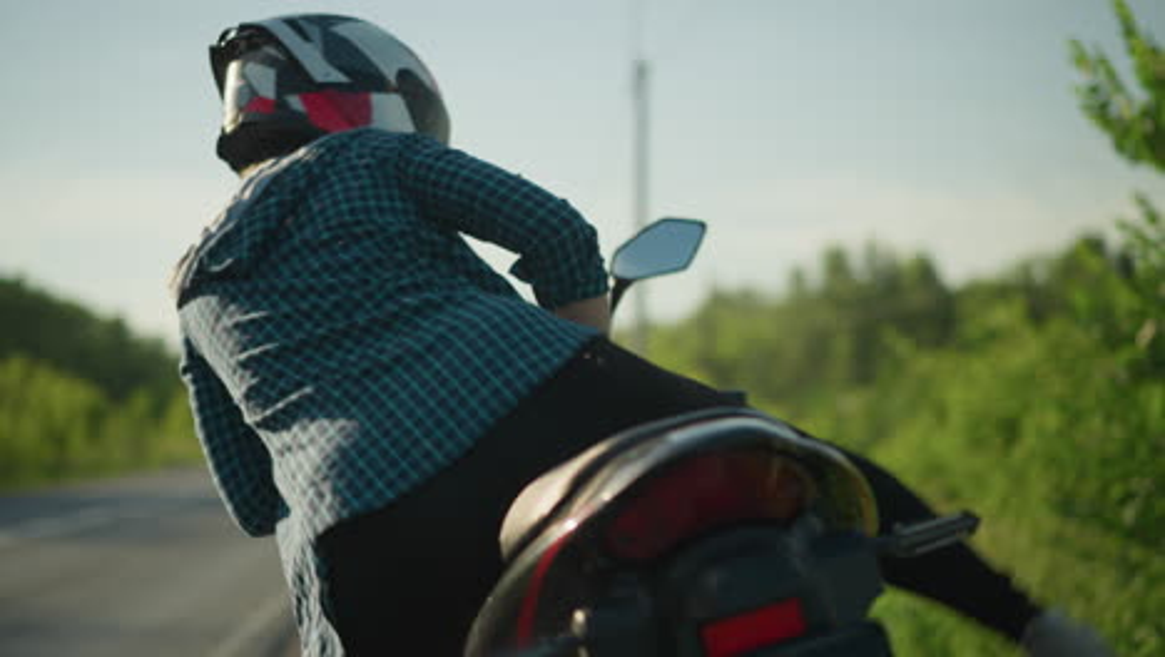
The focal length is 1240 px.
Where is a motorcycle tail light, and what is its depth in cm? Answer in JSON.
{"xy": [705, 501], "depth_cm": 111.1}
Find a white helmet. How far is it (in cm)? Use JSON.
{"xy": [317, 85], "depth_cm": 158.4}
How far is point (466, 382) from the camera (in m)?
1.245
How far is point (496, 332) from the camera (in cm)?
127.9
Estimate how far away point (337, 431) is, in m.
1.233
